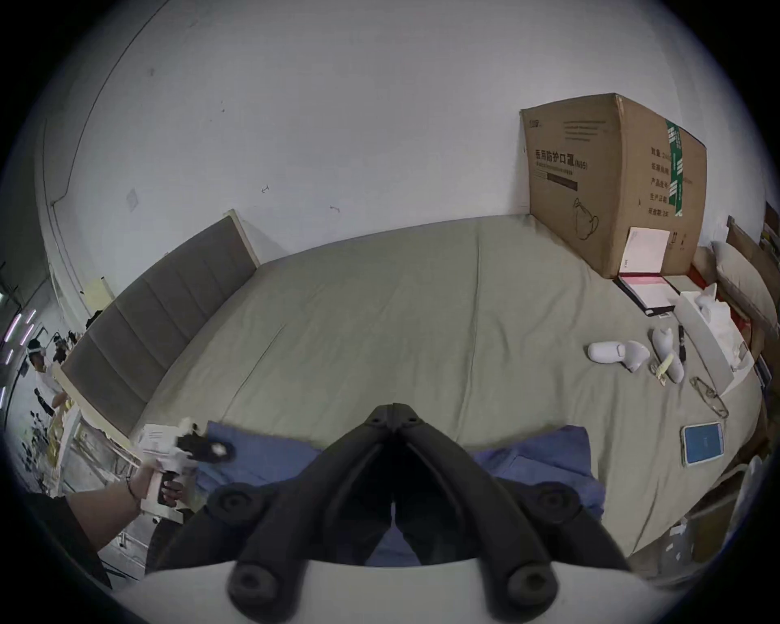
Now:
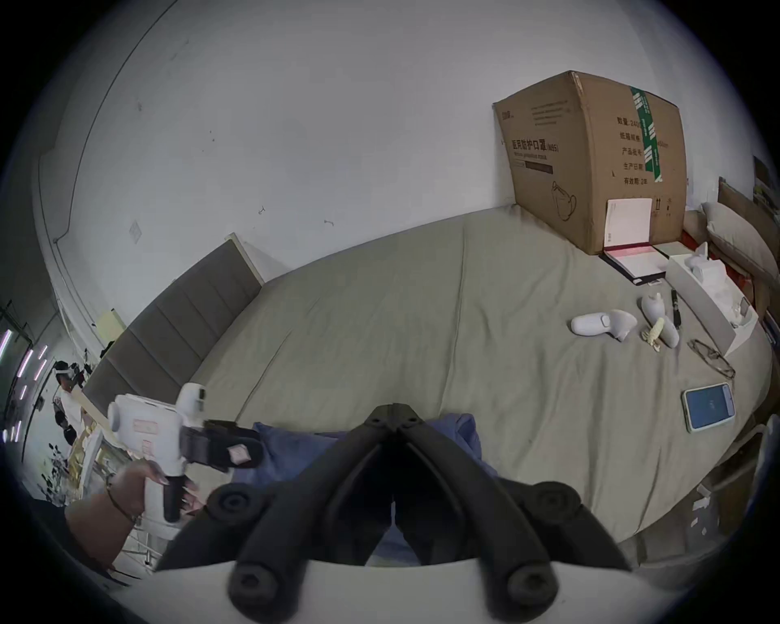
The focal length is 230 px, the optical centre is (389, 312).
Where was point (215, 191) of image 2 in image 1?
[219, 164]
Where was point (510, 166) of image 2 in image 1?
[530, 175]
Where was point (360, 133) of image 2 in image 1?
[380, 120]
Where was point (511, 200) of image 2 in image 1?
[525, 209]
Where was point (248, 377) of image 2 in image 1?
[236, 369]
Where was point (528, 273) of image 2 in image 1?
[545, 290]
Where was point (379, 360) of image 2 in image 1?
[387, 367]
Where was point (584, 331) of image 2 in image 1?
[600, 359]
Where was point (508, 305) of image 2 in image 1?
[526, 322]
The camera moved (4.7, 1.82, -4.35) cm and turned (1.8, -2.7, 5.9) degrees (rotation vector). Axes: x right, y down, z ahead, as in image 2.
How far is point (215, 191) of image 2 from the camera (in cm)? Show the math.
Same point in image 1: (219, 164)
Lens distortion: too large to triangulate
Depth ≈ 96.6 cm
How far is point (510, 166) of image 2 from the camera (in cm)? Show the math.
Same point in image 1: (530, 175)
Lens distortion: too large to triangulate
Depth ≈ 82.7 cm
